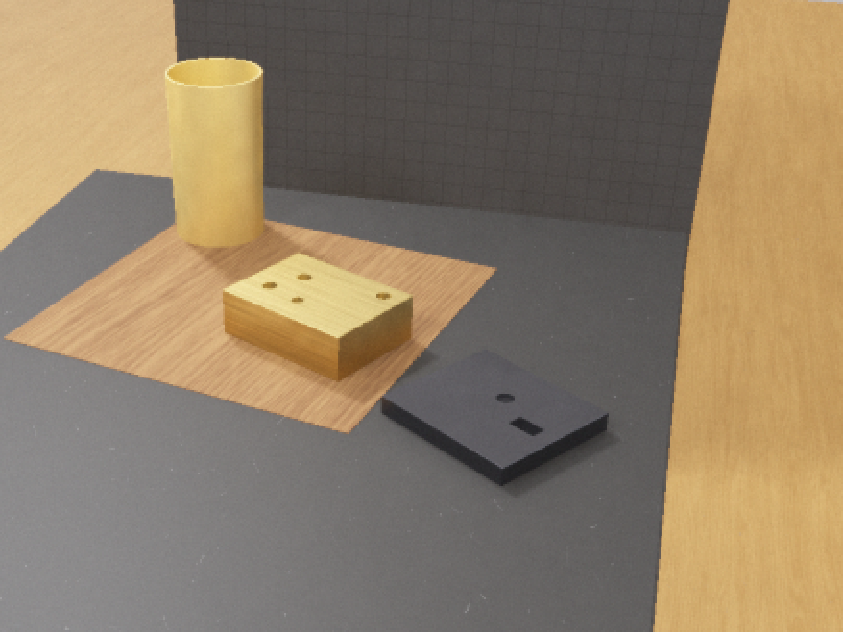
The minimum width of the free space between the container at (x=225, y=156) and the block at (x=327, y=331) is 4.1 in.
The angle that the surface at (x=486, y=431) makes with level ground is 0°.
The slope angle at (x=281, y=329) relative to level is 90°.
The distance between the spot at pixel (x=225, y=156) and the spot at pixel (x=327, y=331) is 9.1 in.
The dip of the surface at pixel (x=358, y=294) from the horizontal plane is 0°.
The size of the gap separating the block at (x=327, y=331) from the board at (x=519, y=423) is 1.9 in.
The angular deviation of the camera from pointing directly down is 62°.
